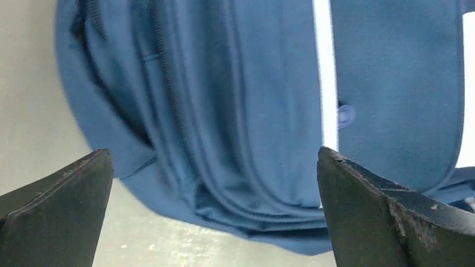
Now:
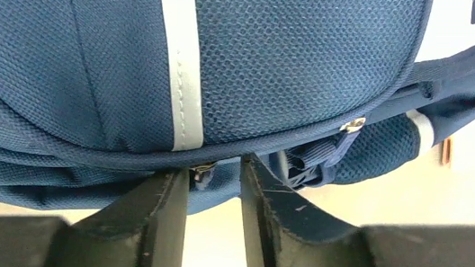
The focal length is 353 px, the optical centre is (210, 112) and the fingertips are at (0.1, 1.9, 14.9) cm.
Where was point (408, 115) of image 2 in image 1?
[468, 201]
